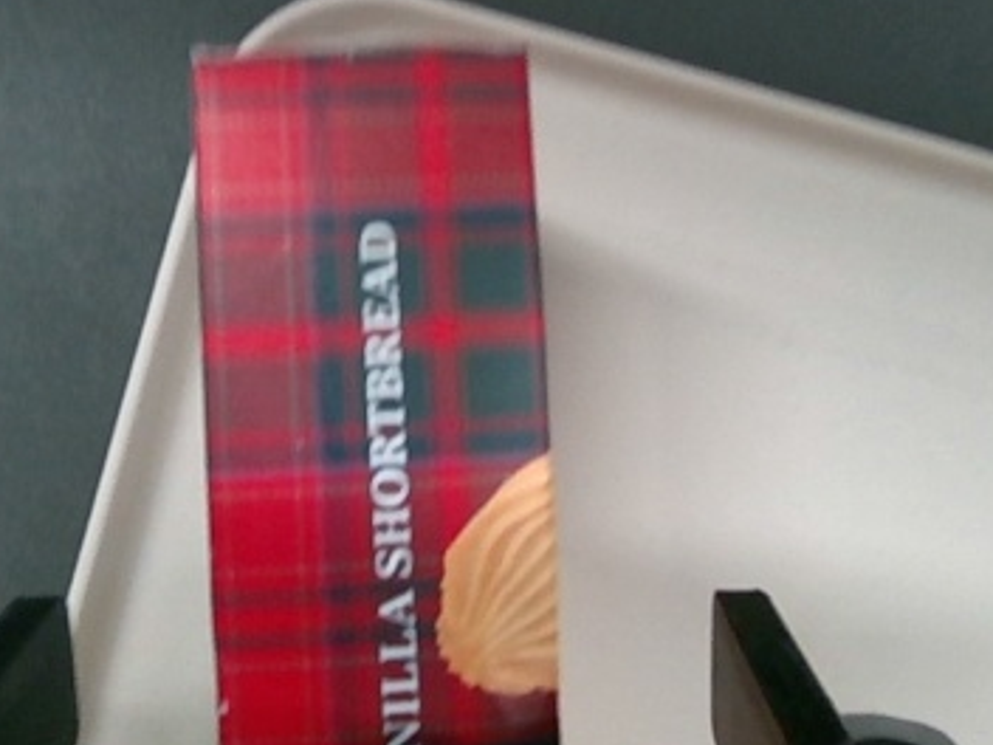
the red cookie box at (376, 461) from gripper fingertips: 4.4 cm.
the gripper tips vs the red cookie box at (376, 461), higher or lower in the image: Lower.
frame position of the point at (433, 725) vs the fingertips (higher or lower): Lower.
